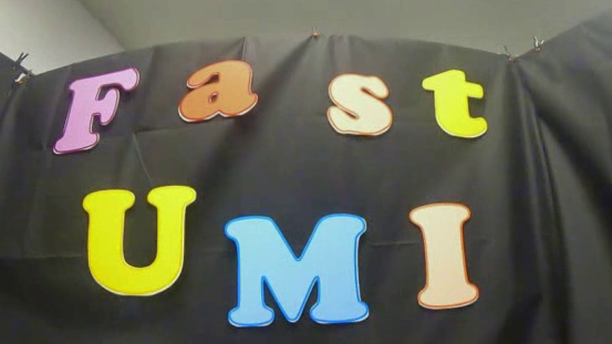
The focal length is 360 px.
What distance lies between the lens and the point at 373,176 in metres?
0.919

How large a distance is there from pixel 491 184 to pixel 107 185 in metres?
1.073

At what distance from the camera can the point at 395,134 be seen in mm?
975

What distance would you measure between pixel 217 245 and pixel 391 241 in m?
0.436

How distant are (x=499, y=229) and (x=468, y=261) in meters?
0.140

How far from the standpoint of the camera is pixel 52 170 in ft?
2.975

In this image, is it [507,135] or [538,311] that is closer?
[538,311]

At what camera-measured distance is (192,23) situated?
6.630ft

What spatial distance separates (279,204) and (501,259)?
0.611 metres

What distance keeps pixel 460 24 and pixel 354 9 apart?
0.653 m

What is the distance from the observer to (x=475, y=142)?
0.969 m

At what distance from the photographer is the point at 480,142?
968 millimetres

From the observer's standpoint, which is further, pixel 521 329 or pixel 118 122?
pixel 118 122

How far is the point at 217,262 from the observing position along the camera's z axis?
82.9 cm

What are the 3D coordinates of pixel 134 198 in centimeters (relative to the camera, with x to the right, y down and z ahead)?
(-46.5, 5.5, 88.7)

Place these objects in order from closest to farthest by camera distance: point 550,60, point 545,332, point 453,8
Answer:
point 545,332 → point 550,60 → point 453,8

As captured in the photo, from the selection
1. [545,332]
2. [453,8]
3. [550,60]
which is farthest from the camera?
[453,8]

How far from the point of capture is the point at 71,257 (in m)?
0.815

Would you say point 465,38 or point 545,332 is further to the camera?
point 465,38

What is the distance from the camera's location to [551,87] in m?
0.923

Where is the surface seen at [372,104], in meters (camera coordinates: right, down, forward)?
(0.187, -0.232, 1.018)

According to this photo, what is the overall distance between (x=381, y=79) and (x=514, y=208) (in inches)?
22.98

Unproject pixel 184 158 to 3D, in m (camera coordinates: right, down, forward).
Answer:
(-0.329, -0.055, 0.934)
